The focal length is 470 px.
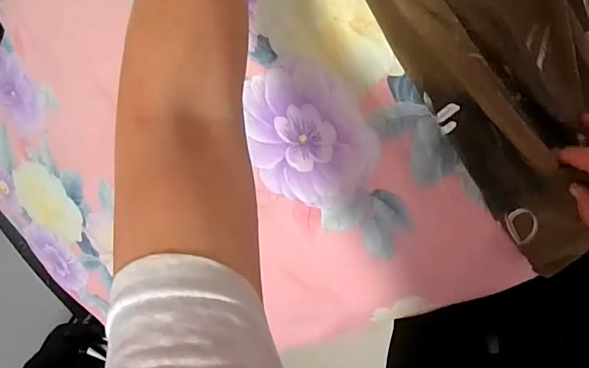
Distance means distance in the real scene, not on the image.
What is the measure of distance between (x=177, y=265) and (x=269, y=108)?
0.986 feet

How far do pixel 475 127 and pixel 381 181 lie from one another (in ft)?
0.377

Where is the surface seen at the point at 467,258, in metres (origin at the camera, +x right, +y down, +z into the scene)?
(0.190, 0.087, 0.495)

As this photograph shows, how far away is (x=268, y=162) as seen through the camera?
1.667 feet

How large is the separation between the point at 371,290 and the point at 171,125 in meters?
0.410

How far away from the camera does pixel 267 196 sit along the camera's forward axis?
0.526 metres

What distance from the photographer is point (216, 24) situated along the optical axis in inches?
10.30

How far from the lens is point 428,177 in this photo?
45.3 centimetres

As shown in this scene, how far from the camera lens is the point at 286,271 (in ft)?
1.938

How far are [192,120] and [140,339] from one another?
114 mm

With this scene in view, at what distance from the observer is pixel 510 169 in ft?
1.372

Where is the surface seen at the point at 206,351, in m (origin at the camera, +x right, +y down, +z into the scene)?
(-0.041, 0.071, 0.190)

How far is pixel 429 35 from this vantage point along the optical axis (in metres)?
0.344

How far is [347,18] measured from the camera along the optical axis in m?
0.402

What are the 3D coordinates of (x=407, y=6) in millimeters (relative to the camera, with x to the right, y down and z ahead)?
(84, -138, 338)

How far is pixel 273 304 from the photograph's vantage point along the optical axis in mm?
643
